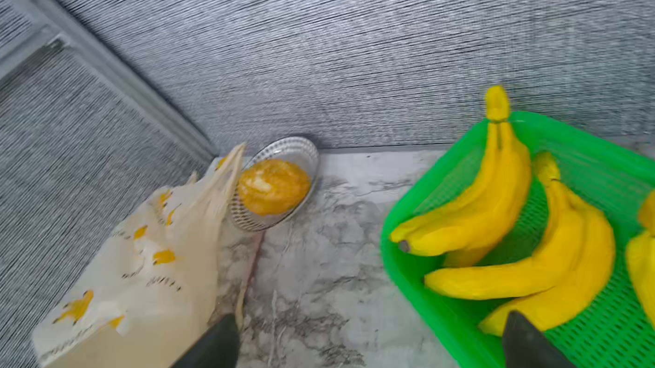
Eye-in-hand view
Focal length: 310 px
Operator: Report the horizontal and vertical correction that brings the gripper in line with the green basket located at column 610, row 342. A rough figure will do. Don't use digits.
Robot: two hundred forty-one millimetres to the right and two hundred eleven millimetres down
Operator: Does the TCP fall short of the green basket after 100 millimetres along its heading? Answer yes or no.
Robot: yes
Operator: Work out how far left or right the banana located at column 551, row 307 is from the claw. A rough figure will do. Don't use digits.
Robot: one hundred eighty-one millimetres to the right
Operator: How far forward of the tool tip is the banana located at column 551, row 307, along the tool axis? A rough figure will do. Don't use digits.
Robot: one hundred fifty-eight millimetres
